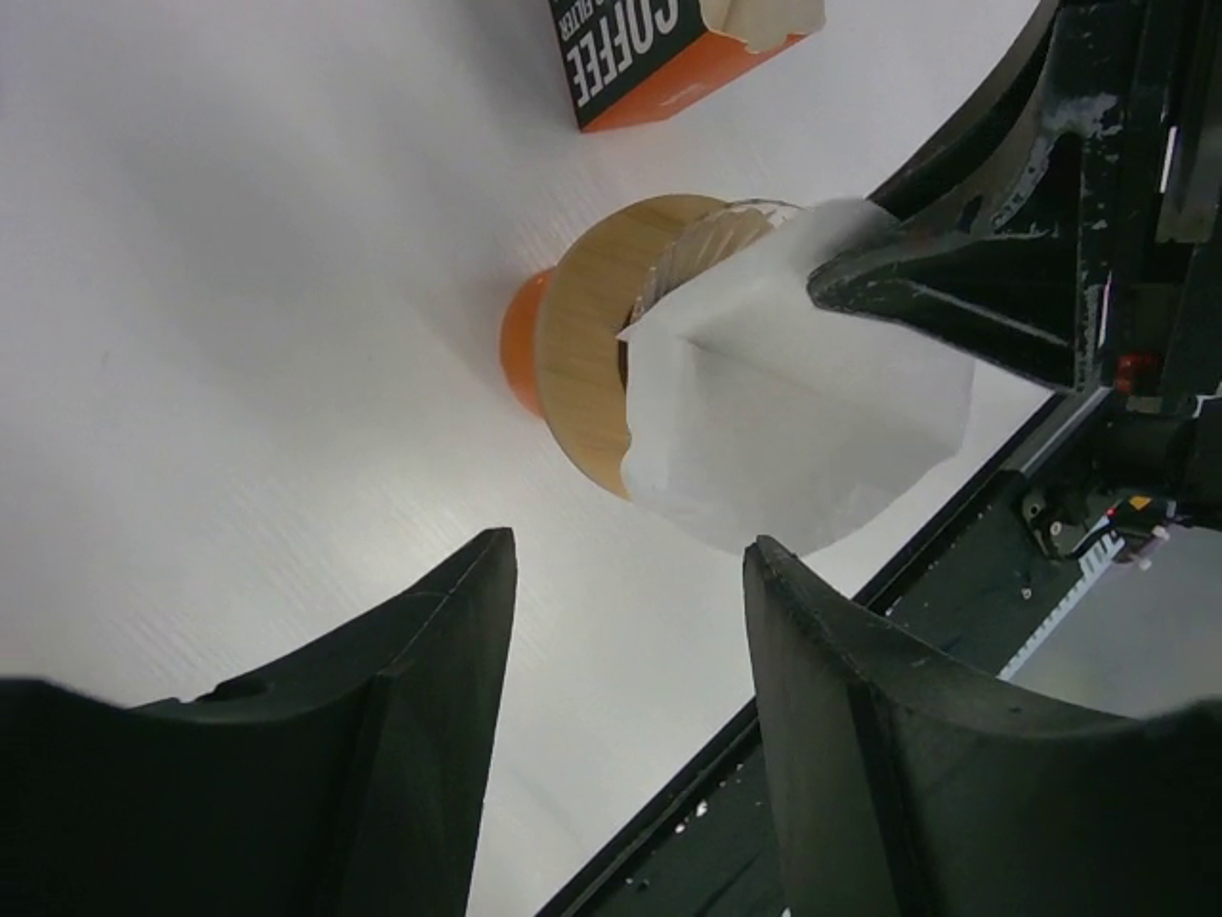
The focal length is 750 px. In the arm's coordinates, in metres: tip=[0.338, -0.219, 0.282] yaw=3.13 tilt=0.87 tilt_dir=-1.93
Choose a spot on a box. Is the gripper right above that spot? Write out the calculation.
Box: pixel (642, 58)
Spot straight below the gripper: (446, 465)
Offset right in the image ≈ 0.076 m
Offset up in the image ≈ 0.182 m
Image right, in the arm's axes = (cos(yaw), sin(yaw)) = (cos(3.13), sin(3.13)) = (-1.000, 0.012)
Image up, in the arm's axes = (-sin(yaw), cos(yaw)) = (-0.012, -1.000)
Move = offset right × image right + offset up × image up = 0.076 × (-1.000, 0.012) + 0.182 × (-0.012, -1.000) = (-0.078, -0.181) m
New position = tip + move = (0.338, -0.219) + (-0.078, -0.181) = (0.260, -0.400) m
Distance to move = √((-0.078)² + (-0.181)²) = 0.197 m
Lined up (within 0.02 m)? 0.197 ≥ 0.02, so no
